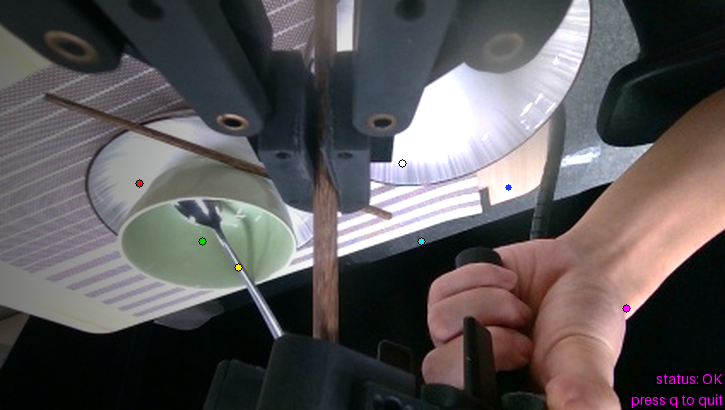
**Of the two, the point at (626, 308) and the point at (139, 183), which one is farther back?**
the point at (139, 183)

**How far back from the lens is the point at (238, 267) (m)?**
~0.311 m

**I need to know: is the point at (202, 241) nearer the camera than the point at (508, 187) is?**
yes

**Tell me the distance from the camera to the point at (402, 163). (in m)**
~0.304 m

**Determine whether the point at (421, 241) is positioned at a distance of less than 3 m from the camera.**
yes

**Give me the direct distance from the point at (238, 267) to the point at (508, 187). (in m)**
~0.282 m

